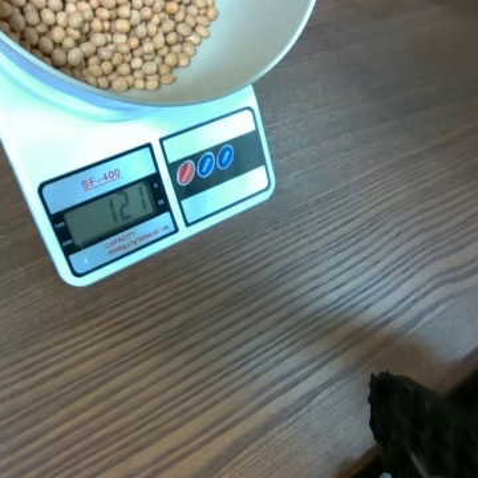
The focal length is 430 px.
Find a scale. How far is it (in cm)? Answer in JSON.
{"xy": [137, 174], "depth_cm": 24.4}
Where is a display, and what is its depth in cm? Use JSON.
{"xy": [102, 218], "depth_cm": 24.0}
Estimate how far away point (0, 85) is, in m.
0.204
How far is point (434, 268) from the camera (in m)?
0.383
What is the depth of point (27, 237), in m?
0.241
